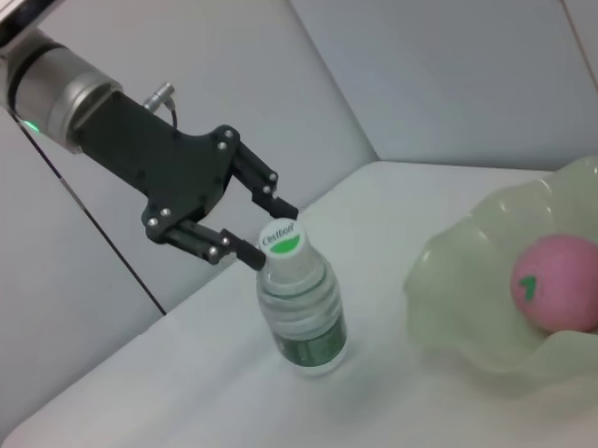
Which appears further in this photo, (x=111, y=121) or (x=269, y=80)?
(x=269, y=80)

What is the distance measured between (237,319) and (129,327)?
0.195 m

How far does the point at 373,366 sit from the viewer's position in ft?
1.808

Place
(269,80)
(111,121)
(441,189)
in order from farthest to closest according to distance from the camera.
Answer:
(269,80), (441,189), (111,121)

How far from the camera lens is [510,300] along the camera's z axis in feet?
1.637

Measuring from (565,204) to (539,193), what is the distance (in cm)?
2.1

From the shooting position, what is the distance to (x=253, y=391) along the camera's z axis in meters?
0.615

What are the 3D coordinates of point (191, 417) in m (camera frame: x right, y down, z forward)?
(-0.099, 0.178, 0.633)

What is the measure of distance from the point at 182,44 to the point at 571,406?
0.637 meters

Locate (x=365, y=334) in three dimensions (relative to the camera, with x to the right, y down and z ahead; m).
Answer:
(0.058, 0.096, 0.598)

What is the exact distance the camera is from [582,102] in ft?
1.983

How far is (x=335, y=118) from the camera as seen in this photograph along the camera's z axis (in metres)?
0.955

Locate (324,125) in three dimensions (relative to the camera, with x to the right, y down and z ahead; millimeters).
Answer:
(34, -135, 951)

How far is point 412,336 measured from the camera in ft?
1.504

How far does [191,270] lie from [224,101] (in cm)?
22.5

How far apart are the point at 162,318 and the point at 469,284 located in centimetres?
49.1

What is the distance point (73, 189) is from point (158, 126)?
445 millimetres

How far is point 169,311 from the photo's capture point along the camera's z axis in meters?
0.913

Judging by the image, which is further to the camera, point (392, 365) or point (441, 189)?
point (441, 189)

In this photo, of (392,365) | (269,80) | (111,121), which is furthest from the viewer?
(269,80)

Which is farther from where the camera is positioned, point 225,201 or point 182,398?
point 225,201

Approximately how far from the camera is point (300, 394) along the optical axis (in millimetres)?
572

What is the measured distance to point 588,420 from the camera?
0.396 m
